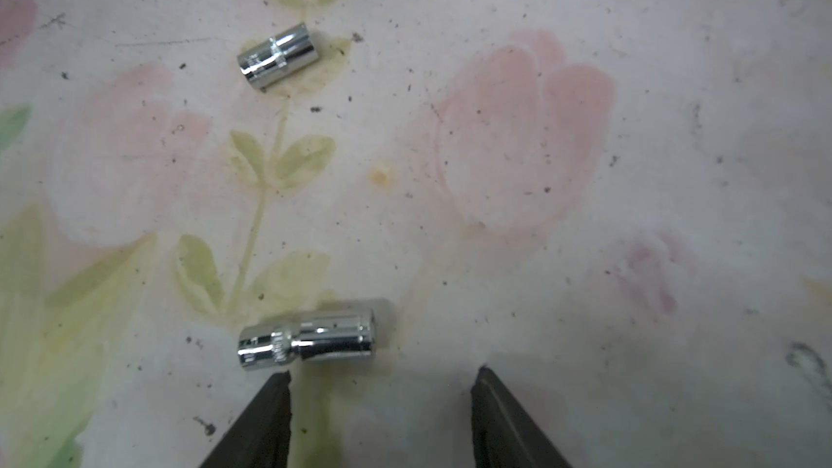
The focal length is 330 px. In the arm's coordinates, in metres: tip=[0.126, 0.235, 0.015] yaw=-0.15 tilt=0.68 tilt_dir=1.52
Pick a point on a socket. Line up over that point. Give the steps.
Socket: pixel (307, 341)
Going straight down, the gripper lands at: (380, 384)
Error right in the image ≈ -0.022 m
Error up in the image ≈ 0.013 m
Image right, in the arm's axes = (cos(yaw), sin(yaw)) = (cos(-0.15), sin(-0.15)) = (0.989, -0.149)
Image up, in the arm's axes = (-sin(yaw), cos(yaw)) = (0.149, 0.989)
Move = error right × image right + error up × image up = -0.022 × (0.989, -0.149) + 0.013 × (0.149, 0.989) = (-0.020, 0.016) m
Target = tip + move = (0.126, 0.235) + (-0.020, 0.016) = (0.106, 0.251) m
Length of the move = √((-0.020)² + 0.016²) = 0.026 m
Lined up already (within 0.02 m)? 0.026 ≥ 0.02, so no
